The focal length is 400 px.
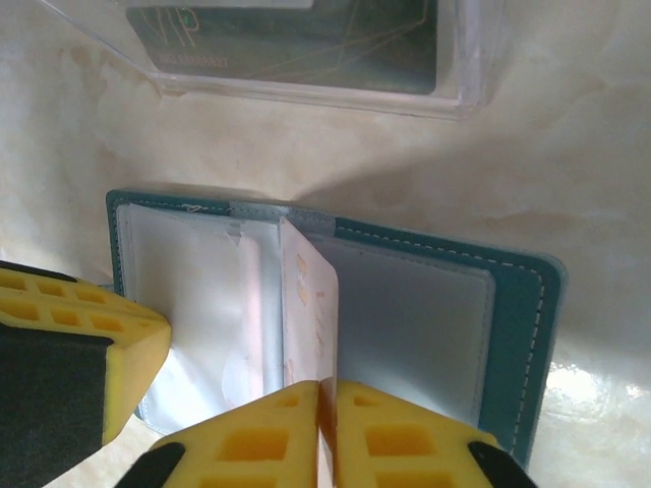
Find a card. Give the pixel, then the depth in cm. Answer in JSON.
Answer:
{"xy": [309, 305], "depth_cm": 10.2}

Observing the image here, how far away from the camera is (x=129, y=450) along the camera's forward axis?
0.649 ft

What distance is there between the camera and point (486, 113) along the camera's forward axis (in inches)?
3.83

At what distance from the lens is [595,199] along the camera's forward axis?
9.2 cm

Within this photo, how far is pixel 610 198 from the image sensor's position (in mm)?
91

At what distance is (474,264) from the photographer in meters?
0.11

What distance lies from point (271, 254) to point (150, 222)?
51 mm

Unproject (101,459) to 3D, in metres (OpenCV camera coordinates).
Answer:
(-0.120, 0.113, 0.211)

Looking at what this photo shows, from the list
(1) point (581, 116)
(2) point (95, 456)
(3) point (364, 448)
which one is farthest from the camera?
(2) point (95, 456)

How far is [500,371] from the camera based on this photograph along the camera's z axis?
0.359ft

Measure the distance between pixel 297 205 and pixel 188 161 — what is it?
45mm

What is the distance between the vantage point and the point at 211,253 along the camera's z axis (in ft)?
0.45

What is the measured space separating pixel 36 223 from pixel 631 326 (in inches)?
9.03

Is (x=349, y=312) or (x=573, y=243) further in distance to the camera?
(x=349, y=312)

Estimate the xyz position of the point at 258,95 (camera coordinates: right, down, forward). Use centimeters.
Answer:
(-2.0, -4.7, 12.2)

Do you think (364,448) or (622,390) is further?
(622,390)

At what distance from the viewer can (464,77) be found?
0.10m

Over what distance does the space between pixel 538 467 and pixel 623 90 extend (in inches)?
3.96
